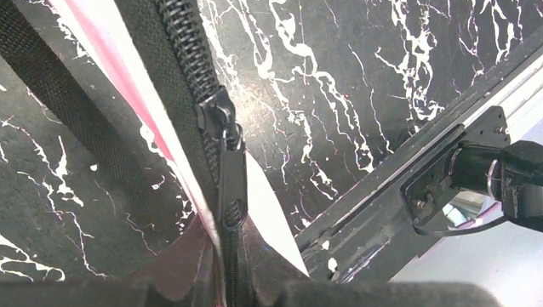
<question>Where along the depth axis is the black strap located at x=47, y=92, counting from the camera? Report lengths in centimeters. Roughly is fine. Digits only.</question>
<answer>28</answer>
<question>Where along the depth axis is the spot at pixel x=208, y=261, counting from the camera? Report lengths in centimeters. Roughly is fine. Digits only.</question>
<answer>9</answer>
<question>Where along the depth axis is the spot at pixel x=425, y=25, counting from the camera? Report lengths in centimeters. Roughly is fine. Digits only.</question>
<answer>47</answer>
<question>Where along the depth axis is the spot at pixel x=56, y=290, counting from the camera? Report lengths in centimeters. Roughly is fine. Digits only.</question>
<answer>3</answer>
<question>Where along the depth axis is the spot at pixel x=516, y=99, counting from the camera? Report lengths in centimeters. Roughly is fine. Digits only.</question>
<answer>58</answer>
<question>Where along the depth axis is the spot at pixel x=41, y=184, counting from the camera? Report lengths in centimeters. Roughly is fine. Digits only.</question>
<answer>29</answer>
